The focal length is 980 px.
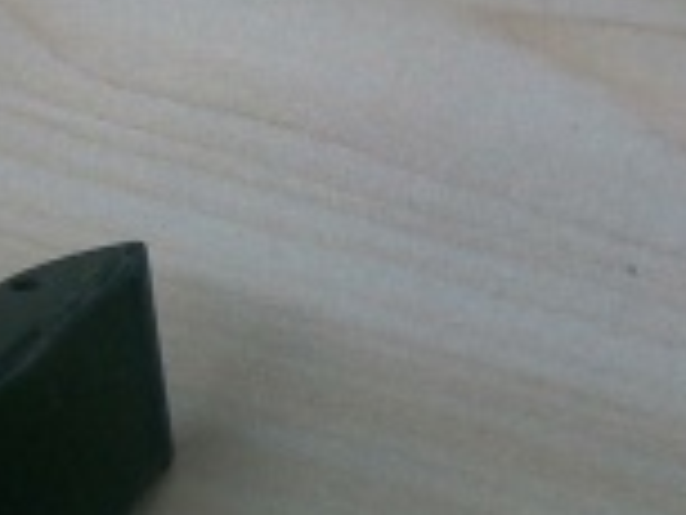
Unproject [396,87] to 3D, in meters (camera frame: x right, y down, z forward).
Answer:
(0.007, -0.021, 0.120)

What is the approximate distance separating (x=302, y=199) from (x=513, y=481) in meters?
0.041

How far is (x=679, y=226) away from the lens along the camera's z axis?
0.106 meters

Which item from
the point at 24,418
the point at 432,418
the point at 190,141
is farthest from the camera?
the point at 190,141

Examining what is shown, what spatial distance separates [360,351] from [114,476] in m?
0.031

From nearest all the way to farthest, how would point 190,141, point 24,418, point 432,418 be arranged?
point 24,418
point 432,418
point 190,141

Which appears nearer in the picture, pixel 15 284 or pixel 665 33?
pixel 15 284

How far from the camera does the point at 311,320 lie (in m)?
0.110

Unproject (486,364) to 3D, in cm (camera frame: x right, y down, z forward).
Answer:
(1.6, 1.1, 10.4)

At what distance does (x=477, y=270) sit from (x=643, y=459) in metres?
0.027

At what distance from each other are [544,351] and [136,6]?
7.1 centimetres

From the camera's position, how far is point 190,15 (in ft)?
0.428

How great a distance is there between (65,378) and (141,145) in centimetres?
5.2

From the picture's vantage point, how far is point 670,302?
102 millimetres

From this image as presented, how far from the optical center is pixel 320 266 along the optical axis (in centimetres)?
11.2

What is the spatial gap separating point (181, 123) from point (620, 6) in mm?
57

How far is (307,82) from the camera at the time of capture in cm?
12.3

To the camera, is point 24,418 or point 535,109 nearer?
point 24,418

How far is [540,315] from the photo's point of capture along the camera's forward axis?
105mm

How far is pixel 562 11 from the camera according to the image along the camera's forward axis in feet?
0.397

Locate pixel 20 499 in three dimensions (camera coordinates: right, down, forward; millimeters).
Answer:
(-21, 16, 72)

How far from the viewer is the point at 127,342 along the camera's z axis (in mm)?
84

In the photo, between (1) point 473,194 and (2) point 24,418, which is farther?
(1) point 473,194
